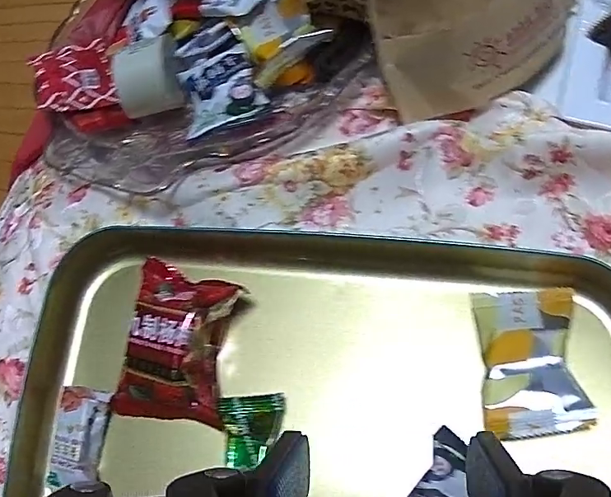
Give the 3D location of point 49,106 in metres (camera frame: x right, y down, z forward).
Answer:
(-0.161, -0.090, 0.355)

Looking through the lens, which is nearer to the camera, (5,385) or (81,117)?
(5,385)

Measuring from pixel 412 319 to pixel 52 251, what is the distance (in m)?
0.22

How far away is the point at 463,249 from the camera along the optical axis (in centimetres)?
27.8

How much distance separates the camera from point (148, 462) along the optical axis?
0.965 feet

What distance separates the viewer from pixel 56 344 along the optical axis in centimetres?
32.0

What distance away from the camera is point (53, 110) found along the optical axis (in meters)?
0.36

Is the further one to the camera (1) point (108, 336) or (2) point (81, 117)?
(2) point (81, 117)

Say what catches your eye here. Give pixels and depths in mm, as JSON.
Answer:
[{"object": "gold-lined tin tray", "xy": [352, 250], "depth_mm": 297}, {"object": "red snack packet", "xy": [174, 341], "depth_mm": 281}, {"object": "green candy", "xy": [253, 424], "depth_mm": 280}, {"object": "yellow-and-grey packet", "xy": [528, 367], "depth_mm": 257}]

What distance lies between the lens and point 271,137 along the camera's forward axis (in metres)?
0.33

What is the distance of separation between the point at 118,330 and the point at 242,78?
0.515 feet

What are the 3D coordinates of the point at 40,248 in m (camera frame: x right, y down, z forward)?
(-0.162, -0.003, 0.351)

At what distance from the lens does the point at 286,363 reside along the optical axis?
0.30 meters

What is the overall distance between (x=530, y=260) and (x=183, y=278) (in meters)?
0.17

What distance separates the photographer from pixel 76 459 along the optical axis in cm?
28.8

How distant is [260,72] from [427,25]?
0.329ft

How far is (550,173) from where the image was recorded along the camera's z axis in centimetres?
30.1

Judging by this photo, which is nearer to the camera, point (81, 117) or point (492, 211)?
point (492, 211)
